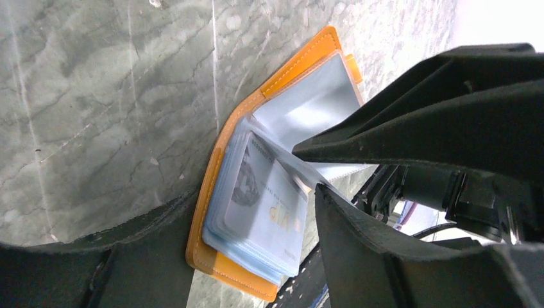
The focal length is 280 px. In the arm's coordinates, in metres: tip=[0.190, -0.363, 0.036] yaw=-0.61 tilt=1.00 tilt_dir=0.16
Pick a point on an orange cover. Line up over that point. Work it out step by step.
Orange cover: pixel (206, 260)
Spot straight below the gripper: (258, 187)
Offset right in the image ≈ -0.038 m
Offset up in the image ≈ -0.024 m
Image right, in the arm's axes = (cos(yaw), sin(yaw)) = (cos(-0.61), sin(-0.61)) = (0.820, -0.573)
Image up, in the arm's axes = (-sin(yaw), cos(yaw)) = (0.573, 0.820)
Move = offset right × image right + offset up × image up = -0.038 × (0.820, -0.573) + (-0.024) × (0.573, 0.820) = (-0.045, 0.002) m
Target = tip + move = (0.190, -0.363) + (-0.045, 0.002) = (0.145, -0.361) m
Length of the move = √((-0.045)² + 0.002²) = 0.045 m
Lined up before moving (within 0.02 m)? 0.045 ≥ 0.02, so no
